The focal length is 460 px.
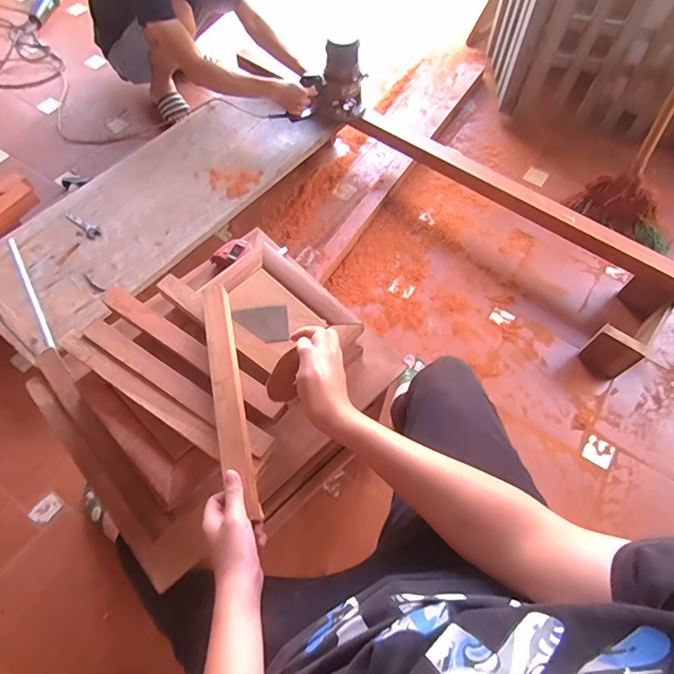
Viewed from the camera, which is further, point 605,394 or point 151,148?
point 151,148

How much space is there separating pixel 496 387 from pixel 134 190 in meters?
1.25

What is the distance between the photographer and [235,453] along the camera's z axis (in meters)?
0.55

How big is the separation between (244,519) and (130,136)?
5.631 feet

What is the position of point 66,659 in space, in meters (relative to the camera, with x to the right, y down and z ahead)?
(-0.564, 0.673, 0.952)

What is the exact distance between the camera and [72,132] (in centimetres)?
176.8

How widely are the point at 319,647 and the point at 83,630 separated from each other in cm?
85.0

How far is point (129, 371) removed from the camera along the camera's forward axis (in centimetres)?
64.6

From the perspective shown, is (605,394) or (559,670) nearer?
(559,670)

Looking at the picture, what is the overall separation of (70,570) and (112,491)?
55.8 centimetres

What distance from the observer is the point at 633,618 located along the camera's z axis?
25.2cm

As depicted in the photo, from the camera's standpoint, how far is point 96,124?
70.11 inches

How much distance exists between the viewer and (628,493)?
44.77 inches

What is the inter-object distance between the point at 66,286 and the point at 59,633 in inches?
33.01

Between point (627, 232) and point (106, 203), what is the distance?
1692 millimetres

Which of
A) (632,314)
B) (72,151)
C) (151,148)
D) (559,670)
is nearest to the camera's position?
(559,670)

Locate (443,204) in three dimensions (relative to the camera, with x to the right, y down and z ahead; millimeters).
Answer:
(370, -460, 1580)

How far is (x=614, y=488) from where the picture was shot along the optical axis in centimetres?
114.3

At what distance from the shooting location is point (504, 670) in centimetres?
27.2

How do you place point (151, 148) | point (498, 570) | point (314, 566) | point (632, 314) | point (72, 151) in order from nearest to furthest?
point (498, 570)
point (314, 566)
point (632, 314)
point (151, 148)
point (72, 151)

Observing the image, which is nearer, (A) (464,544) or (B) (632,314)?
(A) (464,544)

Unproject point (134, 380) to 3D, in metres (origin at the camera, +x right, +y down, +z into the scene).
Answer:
(-0.284, 0.060, 0.641)

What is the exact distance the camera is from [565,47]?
5.057 feet
